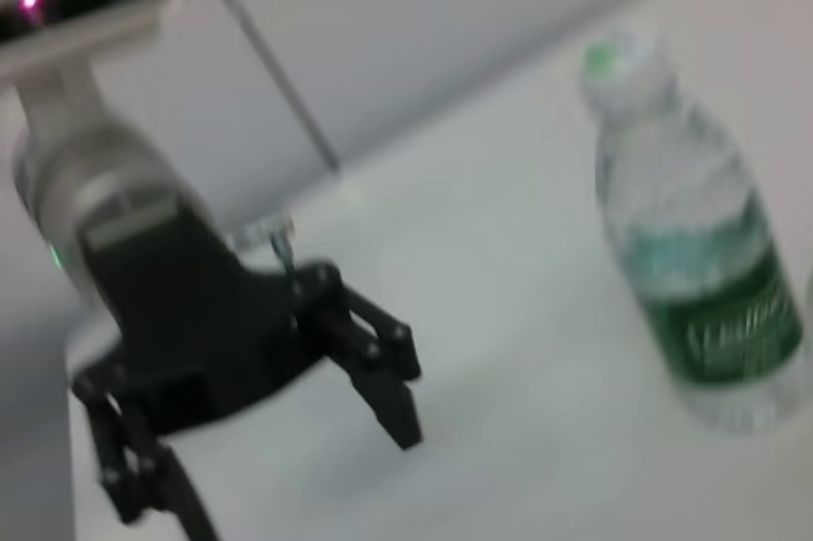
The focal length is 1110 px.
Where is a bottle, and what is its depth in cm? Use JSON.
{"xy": [690, 240], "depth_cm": 41.1}
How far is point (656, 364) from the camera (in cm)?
52.6
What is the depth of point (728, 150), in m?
0.407
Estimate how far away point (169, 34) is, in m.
0.776
